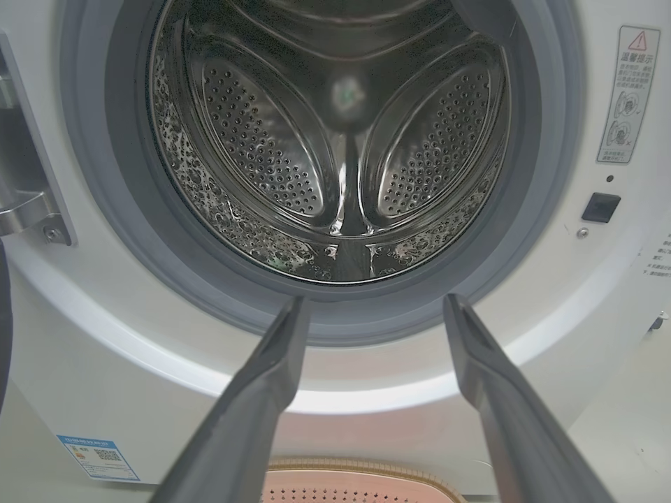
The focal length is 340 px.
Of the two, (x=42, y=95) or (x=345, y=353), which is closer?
(x=42, y=95)

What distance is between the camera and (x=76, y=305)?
0.976 ft

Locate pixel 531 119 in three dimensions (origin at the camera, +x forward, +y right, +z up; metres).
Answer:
(0.213, 0.127, 0.086)

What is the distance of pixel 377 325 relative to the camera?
1.044ft

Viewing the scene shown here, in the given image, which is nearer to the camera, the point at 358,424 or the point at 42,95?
the point at 42,95

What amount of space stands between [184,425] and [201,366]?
0.082 metres

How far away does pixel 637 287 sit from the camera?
250 millimetres

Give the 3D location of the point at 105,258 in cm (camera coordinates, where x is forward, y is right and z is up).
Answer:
(28.5, -18.0, -0.6)

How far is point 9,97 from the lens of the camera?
21.9 centimetres

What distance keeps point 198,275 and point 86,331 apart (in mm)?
115

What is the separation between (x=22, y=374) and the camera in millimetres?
358

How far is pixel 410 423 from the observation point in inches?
14.67

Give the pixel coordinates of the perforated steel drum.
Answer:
[341, 161]

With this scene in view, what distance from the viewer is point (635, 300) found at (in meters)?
0.257

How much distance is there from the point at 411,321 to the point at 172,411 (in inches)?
10.49

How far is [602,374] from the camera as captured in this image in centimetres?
30.2

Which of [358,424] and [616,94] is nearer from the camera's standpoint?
[616,94]

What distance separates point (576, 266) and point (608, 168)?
0.079 metres
